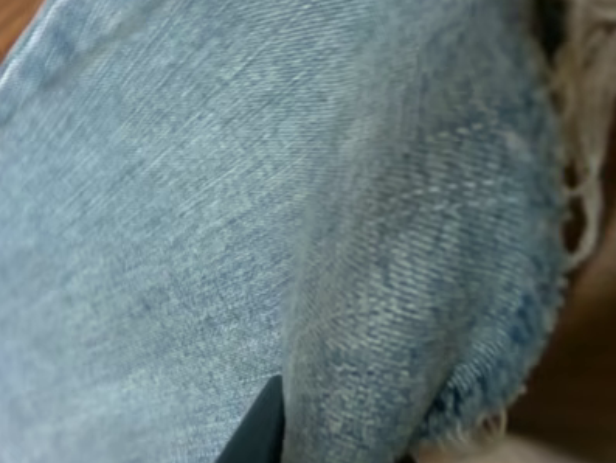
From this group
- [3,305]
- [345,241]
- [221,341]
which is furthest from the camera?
[3,305]

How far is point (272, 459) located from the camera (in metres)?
0.065

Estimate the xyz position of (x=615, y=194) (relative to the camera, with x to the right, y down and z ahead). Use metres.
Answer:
(0.043, -0.005, 0.070)

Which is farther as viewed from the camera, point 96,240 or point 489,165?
point 96,240

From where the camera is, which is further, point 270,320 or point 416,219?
point 270,320

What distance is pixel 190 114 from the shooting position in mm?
110

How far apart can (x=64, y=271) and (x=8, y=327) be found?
0.163ft

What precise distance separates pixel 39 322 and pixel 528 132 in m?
0.159

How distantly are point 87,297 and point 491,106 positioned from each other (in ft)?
0.404

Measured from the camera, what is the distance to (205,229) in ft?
0.379

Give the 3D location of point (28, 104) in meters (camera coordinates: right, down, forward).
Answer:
(-0.079, -0.036, 0.143)

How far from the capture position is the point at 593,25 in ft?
0.216

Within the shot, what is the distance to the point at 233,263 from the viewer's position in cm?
11.3

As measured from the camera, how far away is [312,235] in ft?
0.318

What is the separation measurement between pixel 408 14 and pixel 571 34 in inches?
0.96

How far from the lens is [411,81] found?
0.079 meters

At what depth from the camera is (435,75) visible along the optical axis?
0.076 meters

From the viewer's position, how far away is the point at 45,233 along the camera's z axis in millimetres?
151

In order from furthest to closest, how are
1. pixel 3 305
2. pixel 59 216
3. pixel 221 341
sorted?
pixel 3 305
pixel 59 216
pixel 221 341

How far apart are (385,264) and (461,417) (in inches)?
1.19

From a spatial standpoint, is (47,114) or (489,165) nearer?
(489,165)

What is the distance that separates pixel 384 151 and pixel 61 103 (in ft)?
0.313

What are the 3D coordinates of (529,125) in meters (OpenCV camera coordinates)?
(0.032, -0.015, 0.071)
